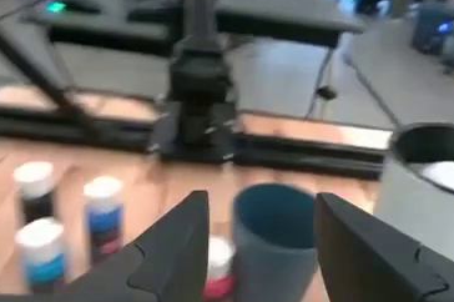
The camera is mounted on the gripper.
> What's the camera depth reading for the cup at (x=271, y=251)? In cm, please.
29 centimetres
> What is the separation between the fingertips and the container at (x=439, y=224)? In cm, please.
21 centimetres
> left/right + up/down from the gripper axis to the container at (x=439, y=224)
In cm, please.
right by 13 centimetres / down by 8 centimetres
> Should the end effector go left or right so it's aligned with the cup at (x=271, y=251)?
right
